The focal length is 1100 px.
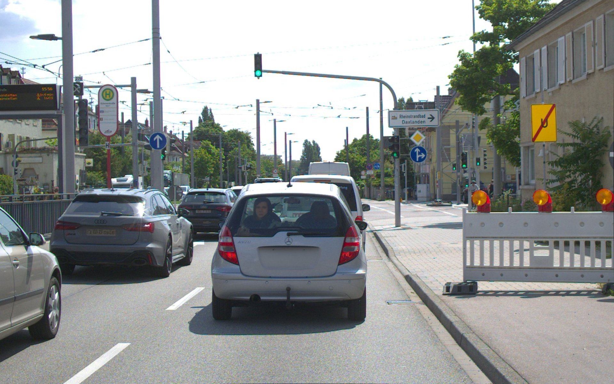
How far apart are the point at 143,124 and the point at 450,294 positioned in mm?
19836

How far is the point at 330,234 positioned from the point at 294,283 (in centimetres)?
65

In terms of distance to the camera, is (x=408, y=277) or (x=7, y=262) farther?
(x=408, y=277)

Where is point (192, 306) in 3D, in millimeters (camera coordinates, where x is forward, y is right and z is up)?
(14246, -1465, -1531)

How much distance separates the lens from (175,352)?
33.2 feet

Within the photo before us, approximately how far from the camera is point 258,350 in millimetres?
10295

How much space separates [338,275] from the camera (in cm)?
1181

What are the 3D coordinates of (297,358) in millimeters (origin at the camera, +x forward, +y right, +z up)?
(9804, -65, -1510)

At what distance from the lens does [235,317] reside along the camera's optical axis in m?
12.2

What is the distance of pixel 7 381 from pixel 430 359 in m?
3.66

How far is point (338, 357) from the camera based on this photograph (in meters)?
9.90

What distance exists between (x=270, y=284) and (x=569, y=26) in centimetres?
2182

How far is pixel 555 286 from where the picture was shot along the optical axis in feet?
48.5

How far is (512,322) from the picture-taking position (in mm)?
11571

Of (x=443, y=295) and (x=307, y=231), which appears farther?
(x=443, y=295)

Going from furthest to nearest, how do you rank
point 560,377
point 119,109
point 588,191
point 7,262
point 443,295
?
point 119,109 → point 588,191 → point 443,295 → point 7,262 → point 560,377

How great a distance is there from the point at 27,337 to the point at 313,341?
109 inches

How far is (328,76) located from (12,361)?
97.8 feet

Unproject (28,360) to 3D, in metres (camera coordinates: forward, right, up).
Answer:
(9.64, -2.44, -1.51)

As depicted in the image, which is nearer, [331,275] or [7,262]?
[7,262]

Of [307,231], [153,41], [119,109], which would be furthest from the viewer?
[153,41]

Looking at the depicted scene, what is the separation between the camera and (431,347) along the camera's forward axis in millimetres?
10559

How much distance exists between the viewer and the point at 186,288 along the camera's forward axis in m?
16.6
